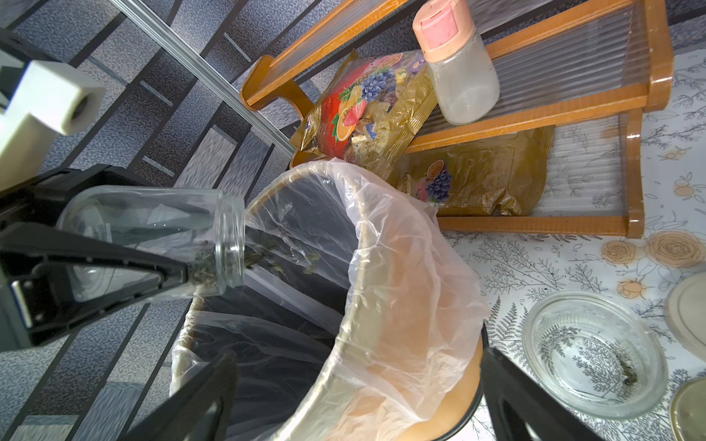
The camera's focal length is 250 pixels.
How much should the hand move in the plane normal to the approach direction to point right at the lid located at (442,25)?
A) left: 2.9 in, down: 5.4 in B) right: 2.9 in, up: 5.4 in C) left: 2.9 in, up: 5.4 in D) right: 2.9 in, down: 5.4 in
B)

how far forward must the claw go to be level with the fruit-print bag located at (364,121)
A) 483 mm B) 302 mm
B)

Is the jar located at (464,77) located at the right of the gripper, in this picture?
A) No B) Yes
B)

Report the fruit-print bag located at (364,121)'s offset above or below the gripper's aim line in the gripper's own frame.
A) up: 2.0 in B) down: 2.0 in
A)

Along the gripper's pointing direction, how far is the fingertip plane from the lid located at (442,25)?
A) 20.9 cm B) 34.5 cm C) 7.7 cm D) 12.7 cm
A)

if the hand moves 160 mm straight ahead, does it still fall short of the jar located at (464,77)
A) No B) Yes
B)

